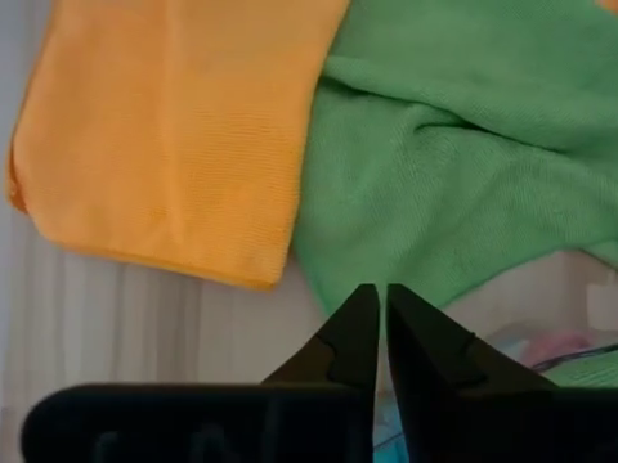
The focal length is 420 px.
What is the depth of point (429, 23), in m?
0.266
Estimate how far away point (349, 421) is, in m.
0.035
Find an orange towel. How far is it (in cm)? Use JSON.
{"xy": [160, 135], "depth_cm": 23.2}
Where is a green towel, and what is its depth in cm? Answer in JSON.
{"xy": [520, 139], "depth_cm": 24.8}
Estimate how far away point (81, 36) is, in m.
0.235
